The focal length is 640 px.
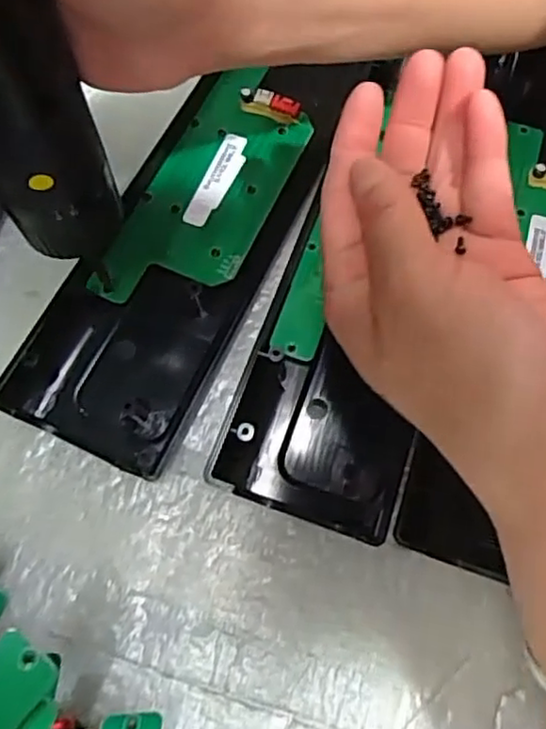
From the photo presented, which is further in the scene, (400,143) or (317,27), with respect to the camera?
(400,143)

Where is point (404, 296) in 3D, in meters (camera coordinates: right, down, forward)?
(0.035, -0.018, 0.166)

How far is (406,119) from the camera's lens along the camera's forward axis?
0.648 feet

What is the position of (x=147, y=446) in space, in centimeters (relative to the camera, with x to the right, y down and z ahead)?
(-4.7, 2.9, 26.1)

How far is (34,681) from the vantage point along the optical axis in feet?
0.641

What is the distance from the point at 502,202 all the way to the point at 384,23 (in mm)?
69

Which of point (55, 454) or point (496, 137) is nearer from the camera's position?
point (496, 137)

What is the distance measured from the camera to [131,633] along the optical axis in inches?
9.84

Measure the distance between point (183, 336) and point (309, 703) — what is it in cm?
13.7

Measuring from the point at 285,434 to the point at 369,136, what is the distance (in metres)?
0.120

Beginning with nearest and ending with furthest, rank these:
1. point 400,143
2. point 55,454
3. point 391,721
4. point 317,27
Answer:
point 317,27
point 400,143
point 391,721
point 55,454

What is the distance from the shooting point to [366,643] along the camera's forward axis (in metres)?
0.244

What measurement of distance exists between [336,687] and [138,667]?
0.221ft

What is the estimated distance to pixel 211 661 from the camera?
0.810 ft

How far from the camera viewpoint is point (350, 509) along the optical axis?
0.821 feet

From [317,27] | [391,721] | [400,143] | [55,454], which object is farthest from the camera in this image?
[55,454]

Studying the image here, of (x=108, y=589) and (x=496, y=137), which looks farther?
(x=108, y=589)

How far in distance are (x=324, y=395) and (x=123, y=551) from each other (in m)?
0.092

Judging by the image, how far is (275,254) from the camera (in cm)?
28.1

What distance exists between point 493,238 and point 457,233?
1.2 cm

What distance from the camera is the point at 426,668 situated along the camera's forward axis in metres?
0.241

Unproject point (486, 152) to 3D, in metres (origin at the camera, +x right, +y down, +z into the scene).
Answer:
(0.068, -0.067, 0.190)

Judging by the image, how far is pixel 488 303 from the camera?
16.1 centimetres
